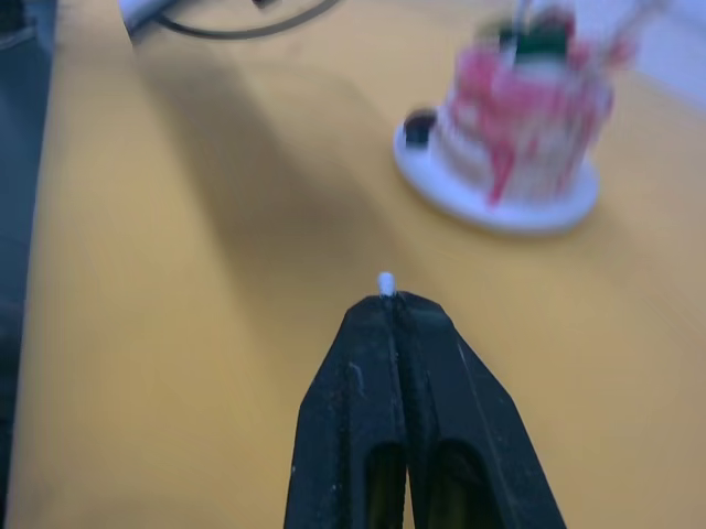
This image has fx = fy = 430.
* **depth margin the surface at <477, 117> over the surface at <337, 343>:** 13 cm
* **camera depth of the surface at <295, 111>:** 26 cm
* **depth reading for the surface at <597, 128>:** 19 cm
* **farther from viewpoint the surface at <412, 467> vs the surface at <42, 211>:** the surface at <42, 211>
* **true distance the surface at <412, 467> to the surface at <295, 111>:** 24 cm
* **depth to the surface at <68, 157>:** 21 cm
